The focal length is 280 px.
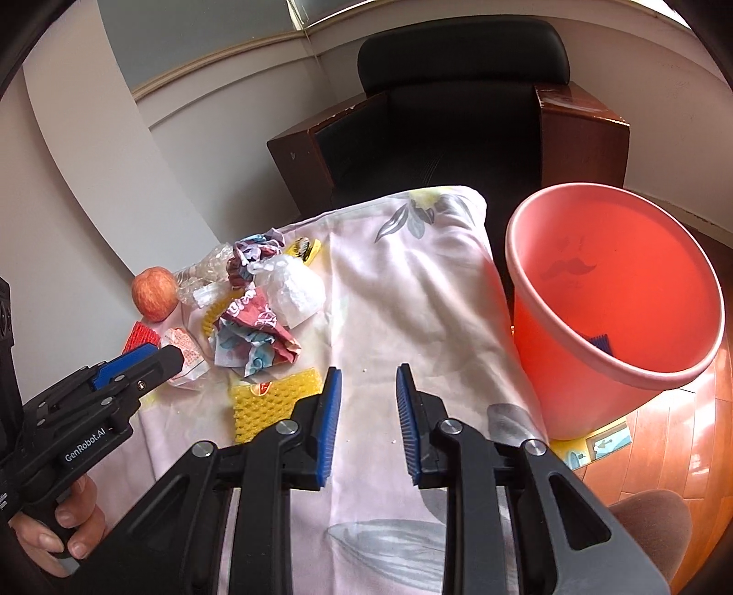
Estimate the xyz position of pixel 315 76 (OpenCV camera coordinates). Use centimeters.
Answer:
(-26.5, -116.0, 109.3)

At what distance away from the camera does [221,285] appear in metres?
0.287

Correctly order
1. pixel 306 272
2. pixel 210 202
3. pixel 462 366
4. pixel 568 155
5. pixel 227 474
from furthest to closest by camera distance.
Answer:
pixel 210 202 > pixel 568 155 > pixel 306 272 > pixel 462 366 > pixel 227 474

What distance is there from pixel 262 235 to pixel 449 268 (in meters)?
0.185

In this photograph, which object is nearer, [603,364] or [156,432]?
[603,364]

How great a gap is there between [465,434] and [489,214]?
54.1 cm

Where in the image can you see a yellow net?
[270, 398]

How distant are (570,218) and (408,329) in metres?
0.221

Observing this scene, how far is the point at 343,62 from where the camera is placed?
1040 mm

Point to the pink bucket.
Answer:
[614,293]

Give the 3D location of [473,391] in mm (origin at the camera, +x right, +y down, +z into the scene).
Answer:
(68, 57, 164)

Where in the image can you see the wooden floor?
[678, 435]

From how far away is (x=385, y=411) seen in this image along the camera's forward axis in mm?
180

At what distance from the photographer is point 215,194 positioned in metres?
0.940

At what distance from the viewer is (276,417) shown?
0.186 metres

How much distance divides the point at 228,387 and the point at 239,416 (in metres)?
0.052

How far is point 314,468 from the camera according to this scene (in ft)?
0.209

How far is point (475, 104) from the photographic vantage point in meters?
0.711

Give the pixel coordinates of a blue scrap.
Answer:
[600,343]

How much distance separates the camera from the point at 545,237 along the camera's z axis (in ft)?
0.827

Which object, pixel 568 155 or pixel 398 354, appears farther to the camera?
pixel 568 155
